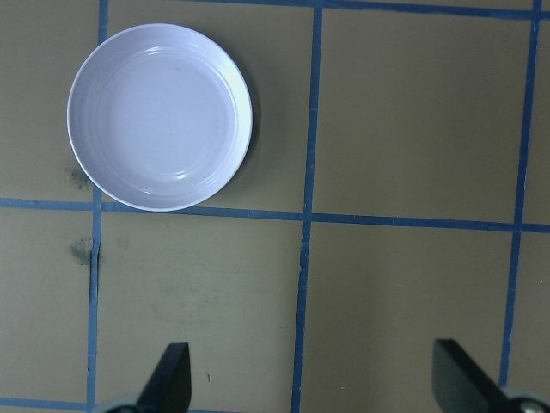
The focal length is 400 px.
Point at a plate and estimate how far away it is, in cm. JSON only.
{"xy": [159, 107], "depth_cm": 44.6}
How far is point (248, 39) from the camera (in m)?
0.445
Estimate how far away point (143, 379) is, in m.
0.463
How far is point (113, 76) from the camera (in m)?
0.438
